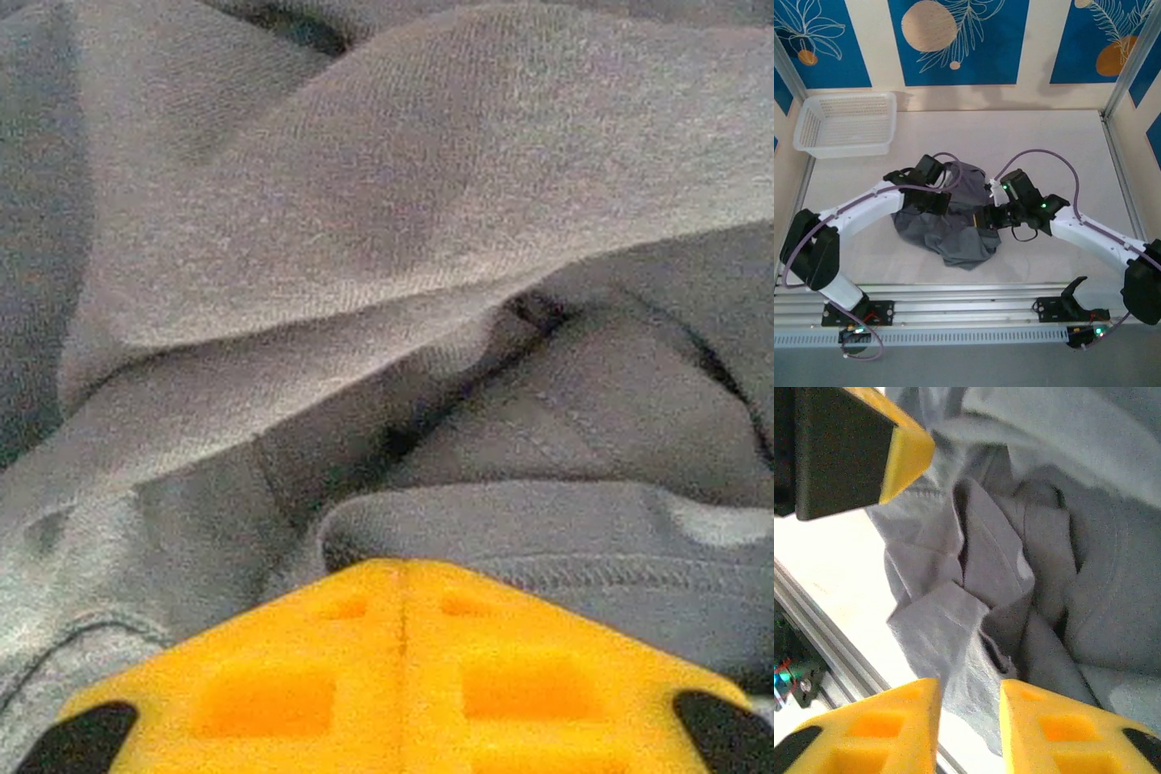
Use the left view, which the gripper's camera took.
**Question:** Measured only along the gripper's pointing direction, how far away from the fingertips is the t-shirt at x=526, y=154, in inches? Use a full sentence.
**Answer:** The remaining forward travel before the fingers are even with the t-shirt at x=526, y=154 is 0.9 in.

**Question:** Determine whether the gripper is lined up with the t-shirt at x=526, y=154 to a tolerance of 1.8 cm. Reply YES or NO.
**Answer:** NO

